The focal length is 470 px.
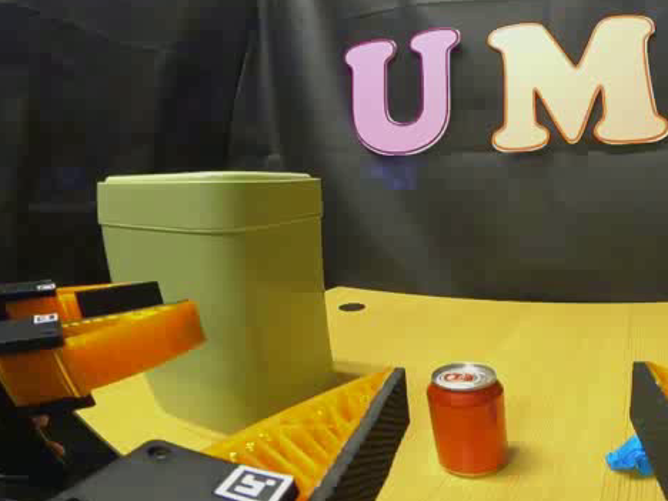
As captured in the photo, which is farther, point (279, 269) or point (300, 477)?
point (279, 269)

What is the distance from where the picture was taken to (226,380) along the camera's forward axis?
1.343 feet

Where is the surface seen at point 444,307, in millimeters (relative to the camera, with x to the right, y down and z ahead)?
(196, 117, 827)

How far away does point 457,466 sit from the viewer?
315mm

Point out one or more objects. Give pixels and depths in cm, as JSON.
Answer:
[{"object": "small blue crumpled paper", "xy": [628, 458], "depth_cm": 26.9}, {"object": "can", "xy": [467, 418], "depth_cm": 30.0}]

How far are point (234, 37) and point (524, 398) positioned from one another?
1.211m

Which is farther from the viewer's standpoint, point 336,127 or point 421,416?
point 336,127

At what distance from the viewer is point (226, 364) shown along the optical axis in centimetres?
40.6

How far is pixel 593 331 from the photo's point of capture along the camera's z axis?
0.593 meters

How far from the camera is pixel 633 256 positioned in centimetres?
71.7

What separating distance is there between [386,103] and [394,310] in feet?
1.683

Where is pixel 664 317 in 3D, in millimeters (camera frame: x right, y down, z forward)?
(493, 133, 584)

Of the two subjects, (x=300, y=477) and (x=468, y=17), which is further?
(x=468, y=17)

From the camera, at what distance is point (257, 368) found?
40.4 cm

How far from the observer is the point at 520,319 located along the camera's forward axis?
2.301ft

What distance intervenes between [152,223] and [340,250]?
0.727m

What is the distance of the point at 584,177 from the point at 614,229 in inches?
4.85

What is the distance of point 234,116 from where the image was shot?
1196 mm
